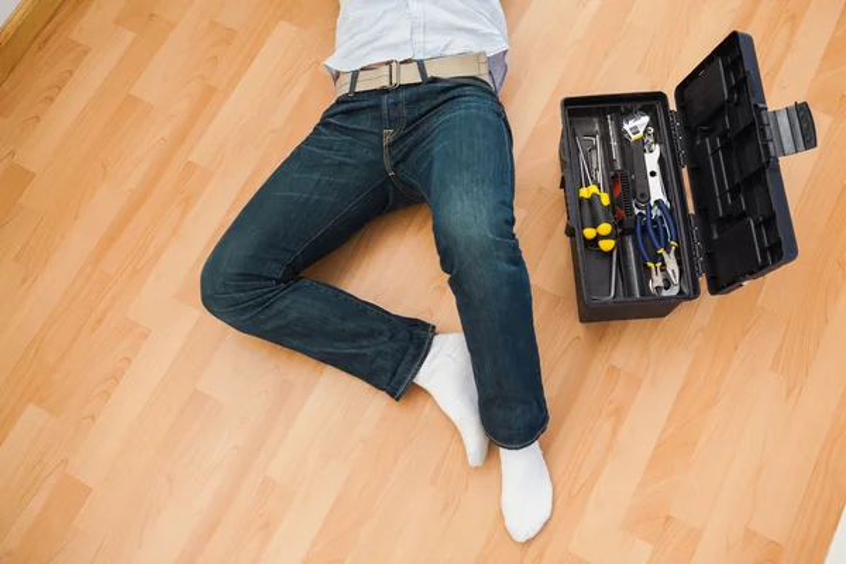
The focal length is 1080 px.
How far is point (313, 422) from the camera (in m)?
2.011
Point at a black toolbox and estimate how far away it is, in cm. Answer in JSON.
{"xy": [716, 184], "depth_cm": 184.9}
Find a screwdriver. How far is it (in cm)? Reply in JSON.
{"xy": [594, 207], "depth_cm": 189.0}
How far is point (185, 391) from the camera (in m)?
2.041
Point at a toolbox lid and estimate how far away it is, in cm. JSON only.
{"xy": [738, 164], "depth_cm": 180.1}
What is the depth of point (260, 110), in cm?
216.6
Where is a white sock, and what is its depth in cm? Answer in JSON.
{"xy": [456, 391], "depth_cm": 193.1}
